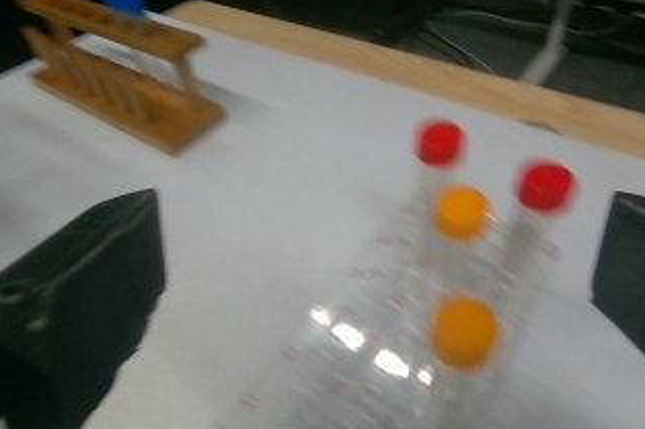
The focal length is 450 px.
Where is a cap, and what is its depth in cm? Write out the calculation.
Pixel: (465, 327)
Edges: (465, 296), (465, 368)
Apparent size = 368 - 296 = 72 px
True size ≈ 2.2 cm
Distance = focal length × true size / apparent size = 450 × 2.2 / 72 = 13.8 cm
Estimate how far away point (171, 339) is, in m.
0.27
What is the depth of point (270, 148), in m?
0.39
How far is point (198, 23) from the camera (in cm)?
63.3
